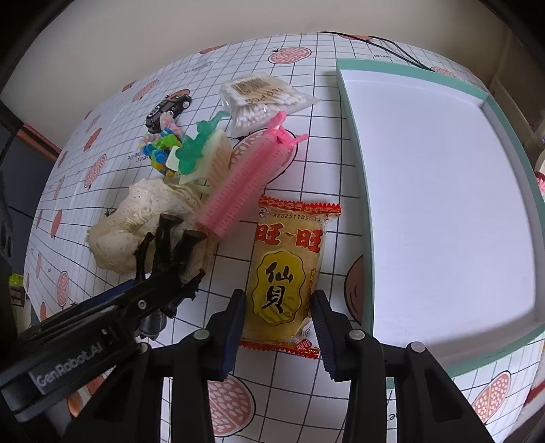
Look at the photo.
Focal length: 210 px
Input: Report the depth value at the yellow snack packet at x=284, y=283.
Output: 10.3cm
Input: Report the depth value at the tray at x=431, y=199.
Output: 12.6cm
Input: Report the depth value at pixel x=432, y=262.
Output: 11.6cm
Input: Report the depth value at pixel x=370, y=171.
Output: 14.3cm
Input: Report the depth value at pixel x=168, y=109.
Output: 20.0cm
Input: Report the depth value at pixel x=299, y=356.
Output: 12.1cm
